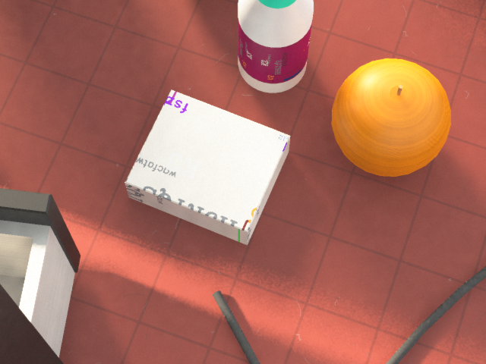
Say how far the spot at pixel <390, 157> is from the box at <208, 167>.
~120 mm

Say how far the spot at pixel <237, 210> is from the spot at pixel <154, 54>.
~146 mm

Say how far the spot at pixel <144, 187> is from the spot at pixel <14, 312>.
~221 mm

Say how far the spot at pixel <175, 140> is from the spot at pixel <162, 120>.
~17 mm

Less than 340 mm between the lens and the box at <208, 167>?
no

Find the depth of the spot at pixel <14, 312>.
Depth: 479 mm.

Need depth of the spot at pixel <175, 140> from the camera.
Around 701 mm.

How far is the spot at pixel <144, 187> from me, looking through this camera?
Looks like 689 mm.

